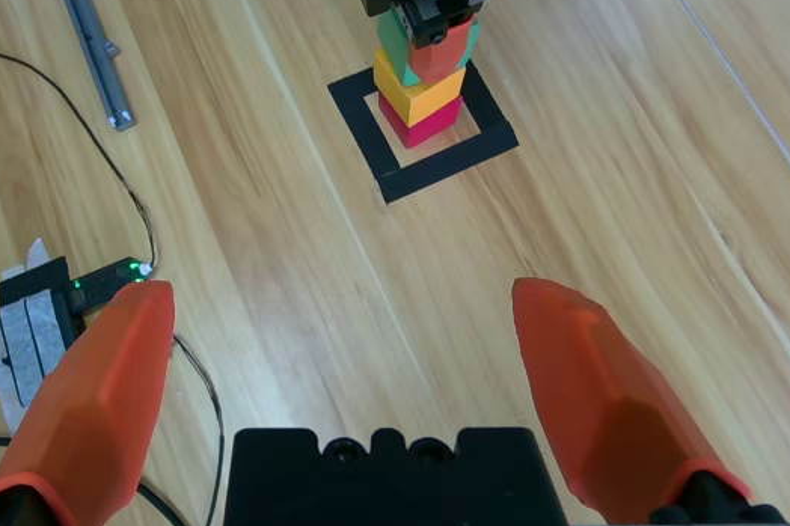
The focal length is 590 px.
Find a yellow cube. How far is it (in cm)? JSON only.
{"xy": [416, 103], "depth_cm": 35.8}
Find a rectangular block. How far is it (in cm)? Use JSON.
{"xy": [413, 134], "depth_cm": 40.2}
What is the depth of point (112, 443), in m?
0.097
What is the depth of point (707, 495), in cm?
8.6
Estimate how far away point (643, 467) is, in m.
0.098
